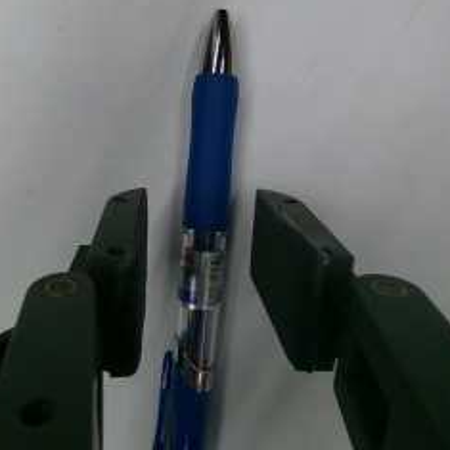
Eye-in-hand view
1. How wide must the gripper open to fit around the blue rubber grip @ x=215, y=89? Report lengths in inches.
Around 0.4 inches
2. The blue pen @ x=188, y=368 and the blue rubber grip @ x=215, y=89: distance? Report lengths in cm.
Around 7.4 centimetres
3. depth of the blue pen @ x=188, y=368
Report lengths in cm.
Around 11.3 centimetres
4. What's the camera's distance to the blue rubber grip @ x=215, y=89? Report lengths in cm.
Around 10.4 centimetres
